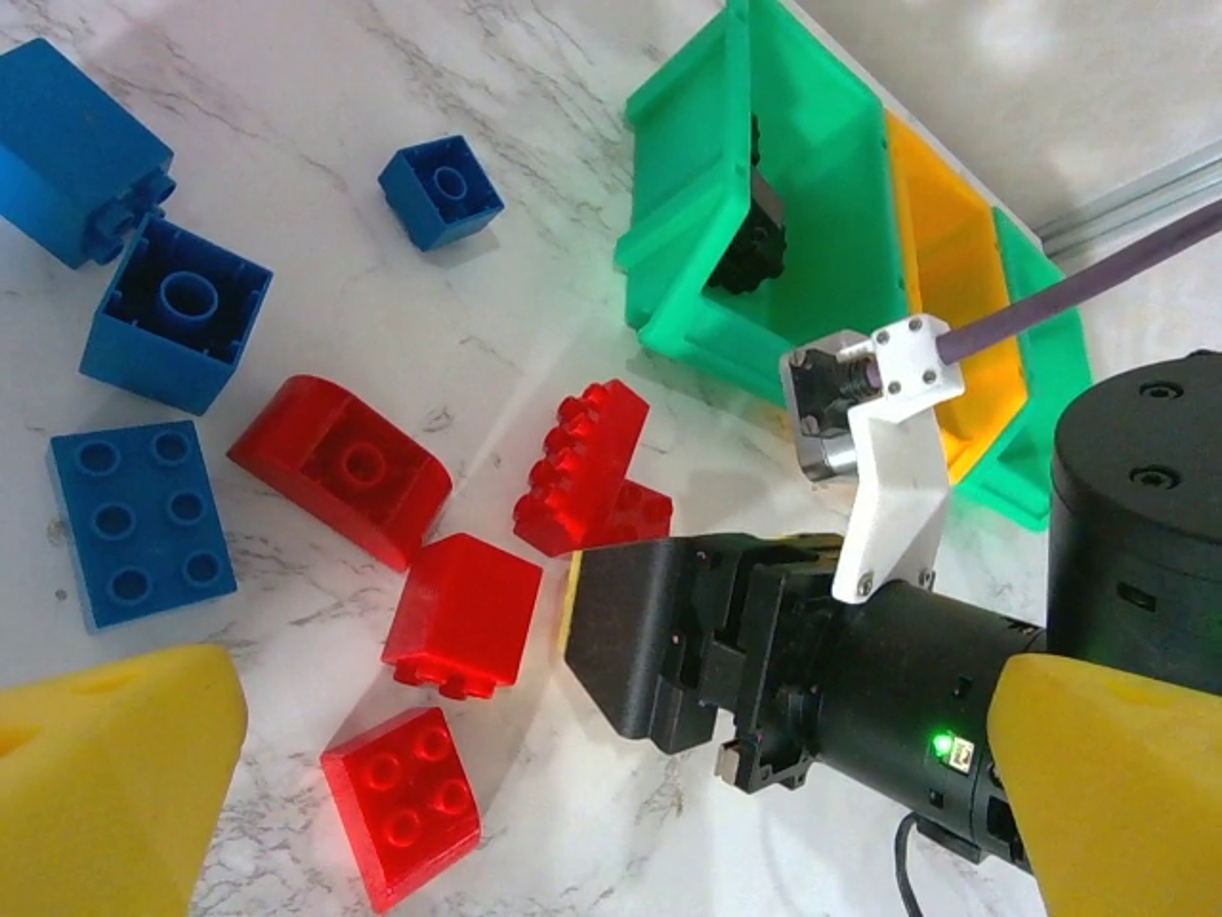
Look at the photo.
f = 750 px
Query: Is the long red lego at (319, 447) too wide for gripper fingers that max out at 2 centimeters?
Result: Yes
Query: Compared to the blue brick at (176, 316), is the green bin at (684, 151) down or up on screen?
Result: up
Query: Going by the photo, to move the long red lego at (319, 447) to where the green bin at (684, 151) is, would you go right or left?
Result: right
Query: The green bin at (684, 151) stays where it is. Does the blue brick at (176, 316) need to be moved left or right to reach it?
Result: right
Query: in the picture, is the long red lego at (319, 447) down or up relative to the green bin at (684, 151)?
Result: down
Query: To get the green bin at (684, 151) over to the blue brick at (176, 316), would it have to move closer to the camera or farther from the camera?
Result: closer
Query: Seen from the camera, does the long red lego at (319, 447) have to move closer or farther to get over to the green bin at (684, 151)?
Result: farther
